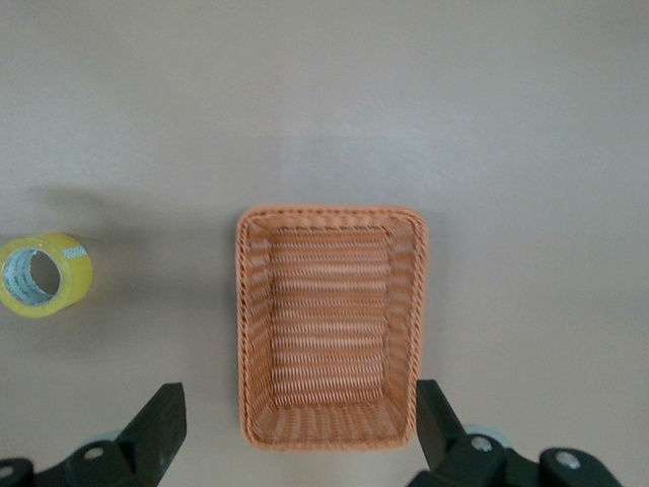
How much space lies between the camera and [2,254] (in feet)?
1.674

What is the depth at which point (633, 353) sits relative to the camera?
0.595 m

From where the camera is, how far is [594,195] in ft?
1.835

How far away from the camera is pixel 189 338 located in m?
0.579

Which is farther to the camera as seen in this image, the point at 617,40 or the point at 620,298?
the point at 620,298

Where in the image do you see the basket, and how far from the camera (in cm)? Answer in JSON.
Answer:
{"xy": [250, 324], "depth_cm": 52.8}

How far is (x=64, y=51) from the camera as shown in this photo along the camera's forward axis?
518 millimetres

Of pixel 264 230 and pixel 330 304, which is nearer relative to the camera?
pixel 264 230

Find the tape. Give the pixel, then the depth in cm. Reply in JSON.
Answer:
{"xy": [74, 282], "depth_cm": 52.8}

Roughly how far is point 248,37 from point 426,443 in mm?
536

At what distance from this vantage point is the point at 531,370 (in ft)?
1.961

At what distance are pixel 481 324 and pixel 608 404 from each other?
24.8 cm

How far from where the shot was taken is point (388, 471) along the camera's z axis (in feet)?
2.024

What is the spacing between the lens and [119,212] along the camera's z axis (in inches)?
21.73

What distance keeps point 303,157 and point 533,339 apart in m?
0.437

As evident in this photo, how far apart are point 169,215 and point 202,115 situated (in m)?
0.147

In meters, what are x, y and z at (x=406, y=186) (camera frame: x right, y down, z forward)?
(0.112, -0.083, 0.554)

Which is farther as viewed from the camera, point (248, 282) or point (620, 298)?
point (620, 298)

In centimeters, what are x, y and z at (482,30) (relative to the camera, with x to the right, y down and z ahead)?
(20.9, -28.9, 52.4)
